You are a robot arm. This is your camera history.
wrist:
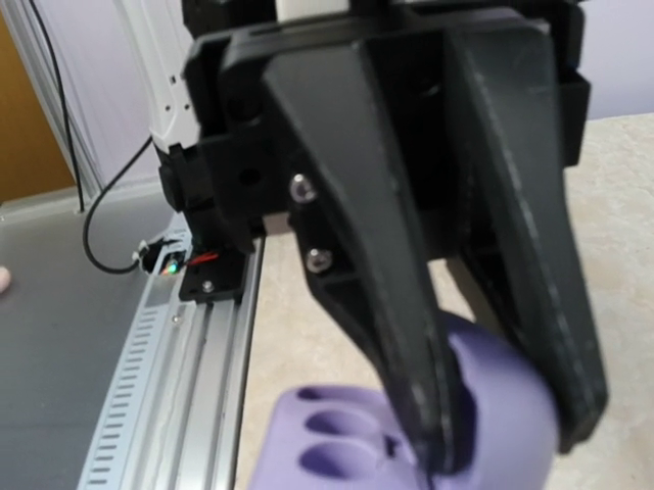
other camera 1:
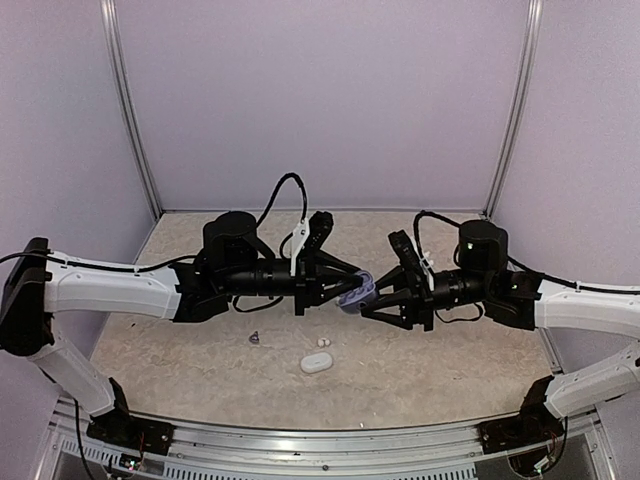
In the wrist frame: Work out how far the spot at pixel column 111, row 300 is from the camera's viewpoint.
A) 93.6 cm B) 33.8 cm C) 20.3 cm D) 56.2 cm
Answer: D)
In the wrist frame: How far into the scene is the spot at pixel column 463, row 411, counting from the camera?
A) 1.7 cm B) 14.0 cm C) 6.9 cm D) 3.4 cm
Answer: C)
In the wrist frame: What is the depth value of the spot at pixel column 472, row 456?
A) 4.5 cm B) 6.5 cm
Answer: B)
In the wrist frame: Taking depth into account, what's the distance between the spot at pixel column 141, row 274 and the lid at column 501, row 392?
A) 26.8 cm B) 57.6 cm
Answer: B)
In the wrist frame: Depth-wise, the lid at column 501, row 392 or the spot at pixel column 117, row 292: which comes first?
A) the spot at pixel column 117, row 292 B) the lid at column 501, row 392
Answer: B)
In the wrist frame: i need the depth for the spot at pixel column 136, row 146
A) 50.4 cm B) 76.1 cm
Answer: B)
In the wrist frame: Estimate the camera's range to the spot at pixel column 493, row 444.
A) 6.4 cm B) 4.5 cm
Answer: A)
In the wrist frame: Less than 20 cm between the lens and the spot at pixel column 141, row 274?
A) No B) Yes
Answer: A)
